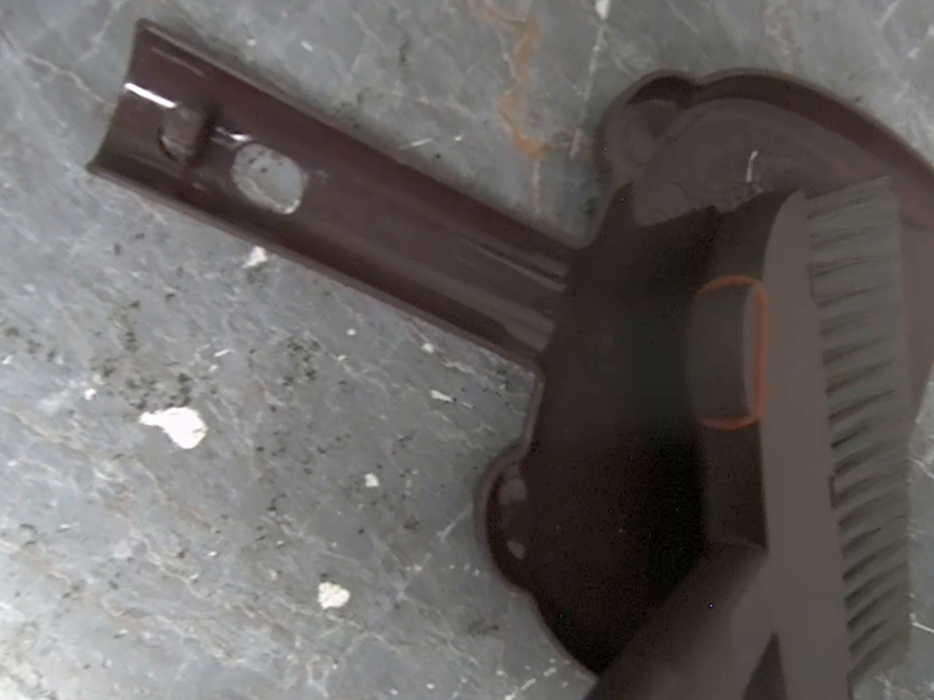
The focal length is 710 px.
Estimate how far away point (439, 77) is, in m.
0.168
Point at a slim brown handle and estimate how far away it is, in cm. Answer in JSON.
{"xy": [369, 219], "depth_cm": 16.0}
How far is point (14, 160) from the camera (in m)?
0.140
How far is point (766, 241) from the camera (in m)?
0.151
